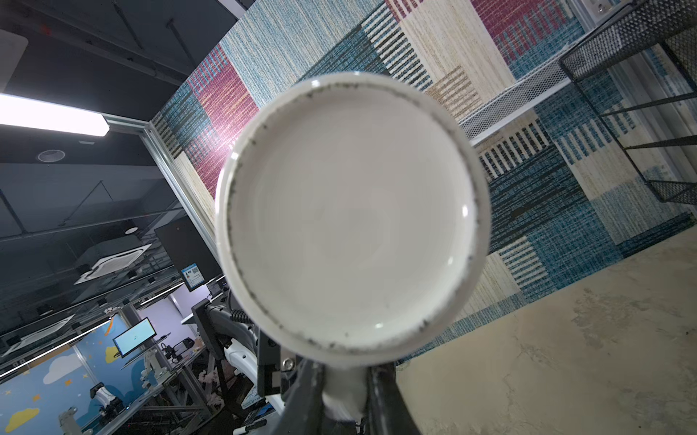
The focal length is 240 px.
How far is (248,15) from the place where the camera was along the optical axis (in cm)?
63.6

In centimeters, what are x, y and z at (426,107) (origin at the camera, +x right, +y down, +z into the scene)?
(2.0, -2.5, 6.0)

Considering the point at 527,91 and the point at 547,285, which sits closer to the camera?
the point at 527,91

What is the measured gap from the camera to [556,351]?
0.409 m

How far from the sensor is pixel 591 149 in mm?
527

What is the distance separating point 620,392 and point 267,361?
1.478ft

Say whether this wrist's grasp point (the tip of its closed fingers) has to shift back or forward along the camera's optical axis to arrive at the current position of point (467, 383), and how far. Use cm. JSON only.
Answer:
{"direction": "forward", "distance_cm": 36.3}

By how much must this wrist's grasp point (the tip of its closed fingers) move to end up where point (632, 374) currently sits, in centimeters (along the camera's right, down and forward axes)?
(38.1, 14.8, 22.8)

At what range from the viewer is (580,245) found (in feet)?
1.825

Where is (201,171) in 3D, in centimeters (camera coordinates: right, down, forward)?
(-43.0, -12.1, 73.8)

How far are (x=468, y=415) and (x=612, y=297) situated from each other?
31.9cm

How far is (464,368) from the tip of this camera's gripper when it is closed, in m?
0.522

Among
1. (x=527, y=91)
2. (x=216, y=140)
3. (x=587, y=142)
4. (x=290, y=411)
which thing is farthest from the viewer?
(x=216, y=140)

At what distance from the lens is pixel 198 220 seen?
29.30 inches

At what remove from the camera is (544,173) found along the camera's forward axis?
0.552 m

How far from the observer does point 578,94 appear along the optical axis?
0.520 meters

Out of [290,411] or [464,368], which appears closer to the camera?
[290,411]

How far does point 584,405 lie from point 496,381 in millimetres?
120

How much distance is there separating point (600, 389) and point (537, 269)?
29.3 cm

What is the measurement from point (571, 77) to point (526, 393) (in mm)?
503

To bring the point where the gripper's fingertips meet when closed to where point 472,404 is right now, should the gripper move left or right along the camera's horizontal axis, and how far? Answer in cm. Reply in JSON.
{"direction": "right", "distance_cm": 22.0}

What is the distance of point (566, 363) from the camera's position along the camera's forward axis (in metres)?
0.385

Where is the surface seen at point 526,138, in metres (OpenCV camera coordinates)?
(0.409, -0.160, 0.551)

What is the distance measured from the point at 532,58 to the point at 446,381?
0.659 m

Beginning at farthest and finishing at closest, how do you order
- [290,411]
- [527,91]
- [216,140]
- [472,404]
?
[216,140], [527,91], [472,404], [290,411]

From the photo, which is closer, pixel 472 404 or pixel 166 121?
pixel 472 404

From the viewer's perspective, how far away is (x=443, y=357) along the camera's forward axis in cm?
55.0
